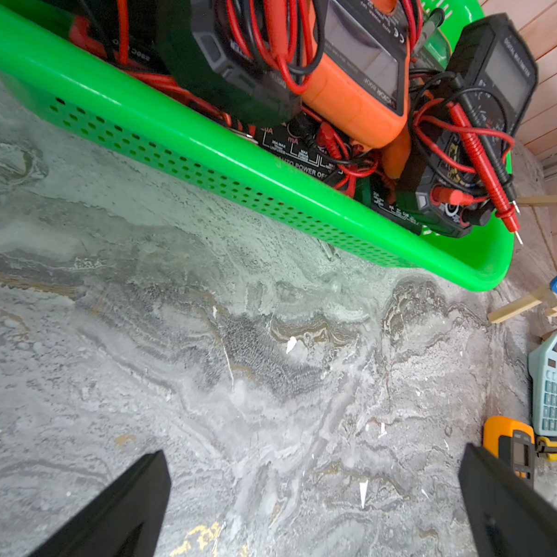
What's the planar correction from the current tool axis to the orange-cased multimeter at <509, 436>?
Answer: Shift 22.2 cm right and 21.6 cm down.
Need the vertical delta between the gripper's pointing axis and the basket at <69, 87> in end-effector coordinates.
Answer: Roughly 9.5 cm up.
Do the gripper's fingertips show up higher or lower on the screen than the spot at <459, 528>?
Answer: The gripper's fingertips are higher in the image.
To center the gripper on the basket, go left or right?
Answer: Left, that's it.
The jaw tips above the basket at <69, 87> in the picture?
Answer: No.
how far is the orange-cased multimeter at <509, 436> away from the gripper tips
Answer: It's 35.9 cm.
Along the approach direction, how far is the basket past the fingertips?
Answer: 4.4 cm along the approach axis.
